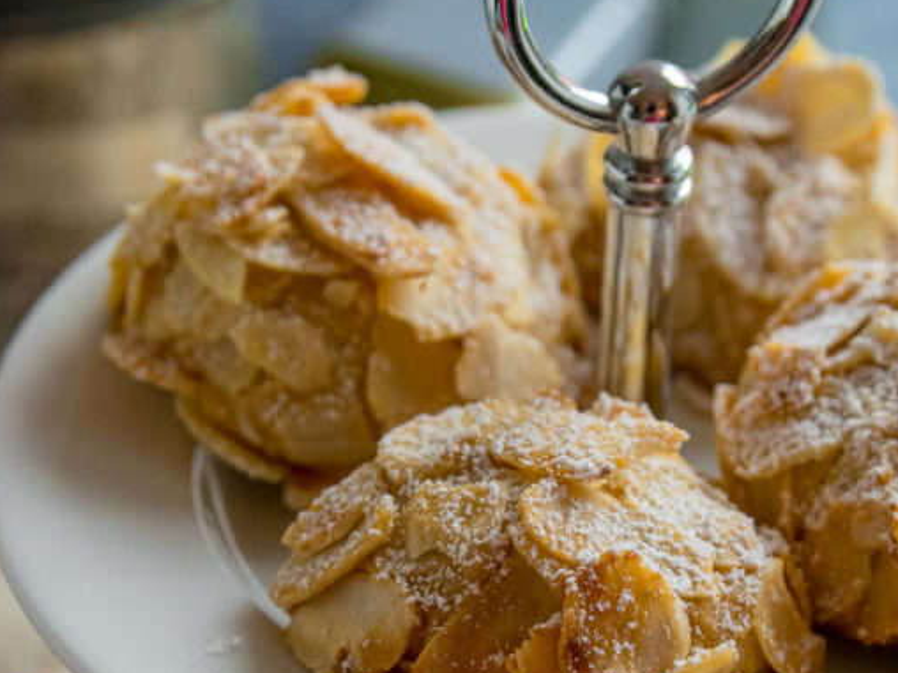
Estimate the camera's range to the marzipan pastry at column 543, row 582. -> Around 0.326 metres
Distance between the marzipan pastry at column 543, row 582 and the sliced almond topping at column 476, row 659 please -> Around 0.012 metres
